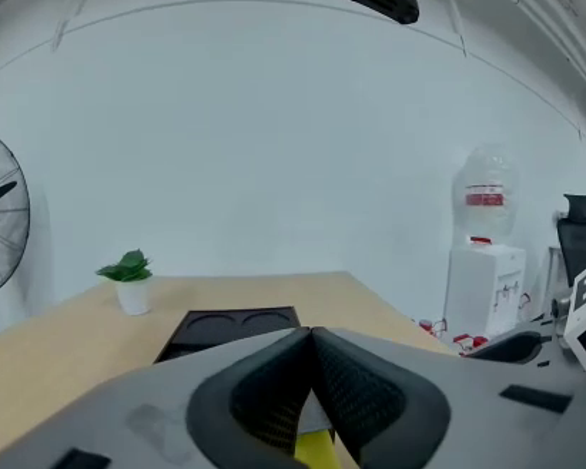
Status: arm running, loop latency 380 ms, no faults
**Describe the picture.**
A gripper reaches over a light wooden table with a potted plant and a black tray on it, with a water dispenser by the white wall to the right.

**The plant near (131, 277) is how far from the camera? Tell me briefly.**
Depth: 44.2 cm.

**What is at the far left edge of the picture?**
Part of a round clock

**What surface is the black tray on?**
It is on a light wood-coloured table.

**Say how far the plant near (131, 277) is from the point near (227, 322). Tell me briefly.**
I get 29.8 cm.

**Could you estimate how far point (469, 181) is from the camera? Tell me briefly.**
I'd estimate 83.1 cm.

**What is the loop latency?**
380 ms

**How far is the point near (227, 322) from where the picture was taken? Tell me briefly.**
Its depth is about 33.0 cm.

